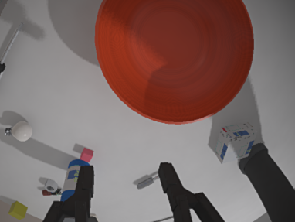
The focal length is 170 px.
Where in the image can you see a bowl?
(174, 40)

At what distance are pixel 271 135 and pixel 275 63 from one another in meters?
0.182

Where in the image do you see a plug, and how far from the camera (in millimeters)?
[147,182], 310 millimeters

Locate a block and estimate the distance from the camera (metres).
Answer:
(86,155), 0.247 metres

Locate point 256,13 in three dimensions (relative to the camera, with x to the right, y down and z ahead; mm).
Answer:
(188, -161, 205)

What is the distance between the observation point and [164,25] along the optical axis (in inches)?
7.57

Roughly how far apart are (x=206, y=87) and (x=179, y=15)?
99 millimetres

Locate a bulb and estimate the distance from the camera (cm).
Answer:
(20,131), 18.8 cm

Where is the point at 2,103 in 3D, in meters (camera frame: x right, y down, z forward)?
(-0.221, -0.020, 0.188)

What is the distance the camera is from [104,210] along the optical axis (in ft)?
1.175

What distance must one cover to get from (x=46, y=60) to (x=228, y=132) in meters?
0.310

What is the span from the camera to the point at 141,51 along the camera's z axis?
0.661ft

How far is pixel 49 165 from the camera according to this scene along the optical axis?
26.0 centimetres

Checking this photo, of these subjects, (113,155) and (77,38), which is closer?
(77,38)

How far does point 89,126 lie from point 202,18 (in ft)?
0.733

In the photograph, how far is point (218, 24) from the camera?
0.611 ft

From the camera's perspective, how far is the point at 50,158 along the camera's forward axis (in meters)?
0.253

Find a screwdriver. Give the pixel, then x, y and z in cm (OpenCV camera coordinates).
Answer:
(0, 66), at (-18.7, -6.7, 15.2)

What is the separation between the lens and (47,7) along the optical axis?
0.152 m

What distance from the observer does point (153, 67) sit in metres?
0.214

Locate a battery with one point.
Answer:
(55, 192)
